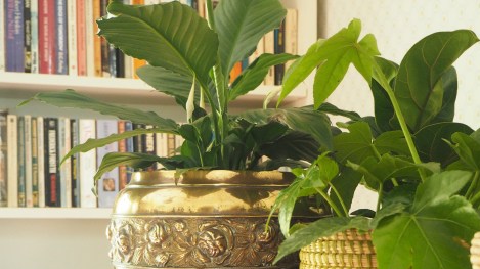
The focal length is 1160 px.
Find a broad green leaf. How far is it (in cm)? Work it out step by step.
Location: (103, 108)
Edge pixels: (22, 102), (177, 125)
Apparent size = √((177 - 22)² + (125 - 102)²) = 157 px
Actual size ≈ 16.5 cm
Depth = focal length · actual size / apparent size = 1160 · 16.5 / 157 = 121.9 cm
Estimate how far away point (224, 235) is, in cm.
117.7
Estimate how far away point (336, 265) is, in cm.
101.7
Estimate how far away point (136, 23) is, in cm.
112.8
